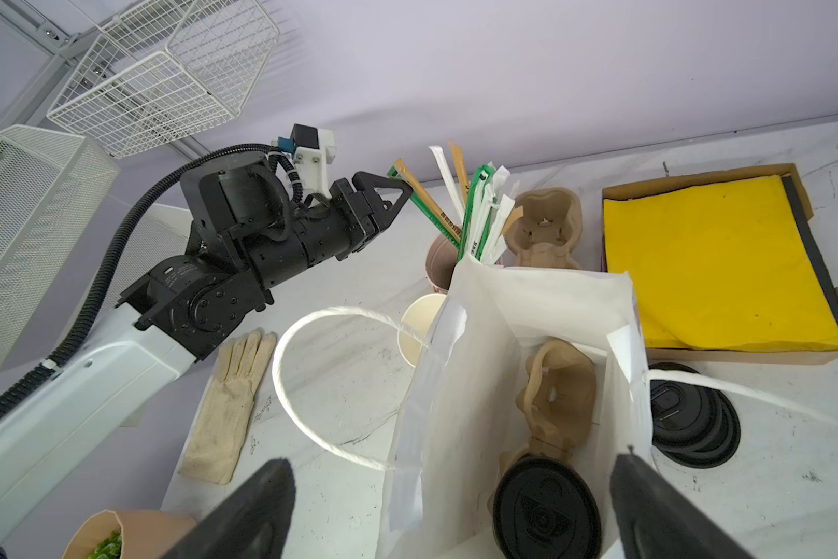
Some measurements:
The takeout coffee seen at 545,521: lateral and vertical shift needed to align the TCP? Answer in a sentence.
8.3 cm to the right and 21.3 cm down should do it.

What distance is the bag seen at 548,296 from the robot's fingertips? Tell me briefly.
About 20.5 cm from the bag seen at 548,296.

20 cm forward along the gripper axis — would that still leave it short of the straw cup seen at 439,262?
Yes

Report the distance the takeout coffee seen at 545,521 lies ahead of the fingertips along the gripper's heading. Tell me briefly.
Around 10.9 cm forward.

